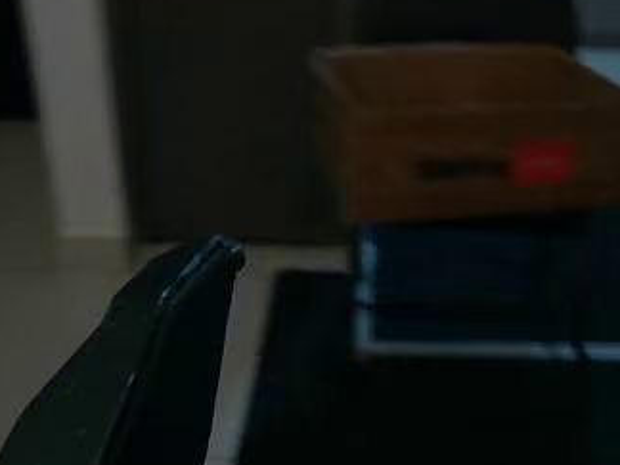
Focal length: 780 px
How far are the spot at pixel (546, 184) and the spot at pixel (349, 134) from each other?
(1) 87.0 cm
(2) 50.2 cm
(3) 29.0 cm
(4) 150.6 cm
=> (3)
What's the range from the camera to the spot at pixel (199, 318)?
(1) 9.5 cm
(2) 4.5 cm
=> (1)
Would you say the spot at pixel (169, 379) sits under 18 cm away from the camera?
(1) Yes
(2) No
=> (1)
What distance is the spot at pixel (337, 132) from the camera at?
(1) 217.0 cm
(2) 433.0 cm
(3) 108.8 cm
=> (3)
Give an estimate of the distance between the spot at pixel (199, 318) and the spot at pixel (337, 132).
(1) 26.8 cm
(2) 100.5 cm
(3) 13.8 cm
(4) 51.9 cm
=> (2)
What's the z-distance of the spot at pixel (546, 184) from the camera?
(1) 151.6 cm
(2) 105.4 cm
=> (2)
